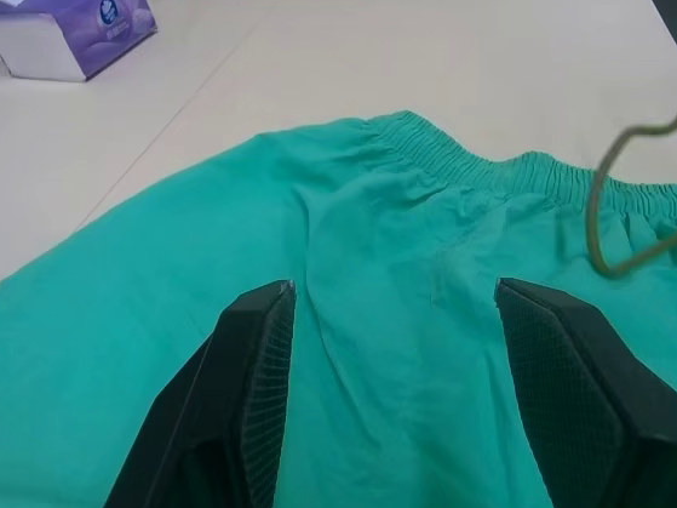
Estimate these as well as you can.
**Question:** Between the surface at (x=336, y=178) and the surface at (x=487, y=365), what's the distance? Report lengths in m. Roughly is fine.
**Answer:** 0.13

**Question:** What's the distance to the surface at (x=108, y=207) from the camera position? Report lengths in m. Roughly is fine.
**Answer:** 0.30

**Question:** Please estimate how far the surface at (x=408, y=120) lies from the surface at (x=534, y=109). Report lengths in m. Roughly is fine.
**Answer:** 0.10

